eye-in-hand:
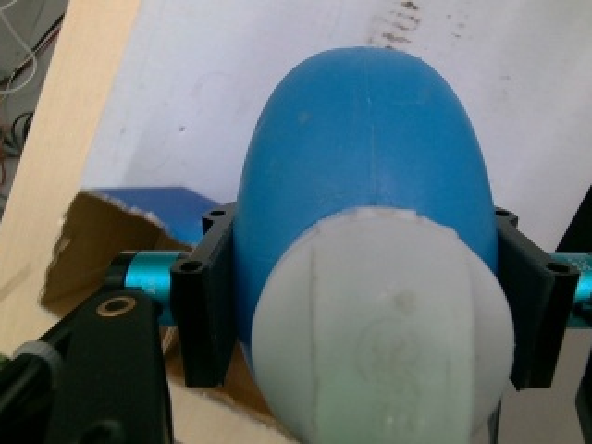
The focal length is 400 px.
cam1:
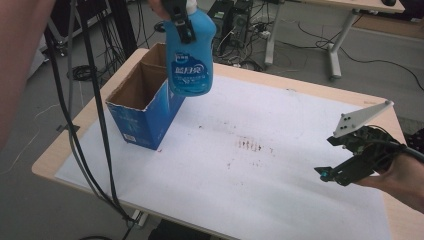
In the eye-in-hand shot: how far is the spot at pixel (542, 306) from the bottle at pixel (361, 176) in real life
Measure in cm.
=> I'd say 4.3 centimetres.
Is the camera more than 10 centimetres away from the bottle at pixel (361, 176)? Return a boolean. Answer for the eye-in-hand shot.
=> false
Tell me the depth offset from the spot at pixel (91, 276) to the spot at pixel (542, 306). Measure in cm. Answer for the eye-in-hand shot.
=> Depth difference is -27.7 centimetres.
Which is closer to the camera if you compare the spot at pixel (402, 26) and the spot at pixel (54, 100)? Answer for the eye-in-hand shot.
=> Looks like the spot at pixel (402, 26).
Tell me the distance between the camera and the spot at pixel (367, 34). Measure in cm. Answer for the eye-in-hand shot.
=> Around 40.4 centimetres.
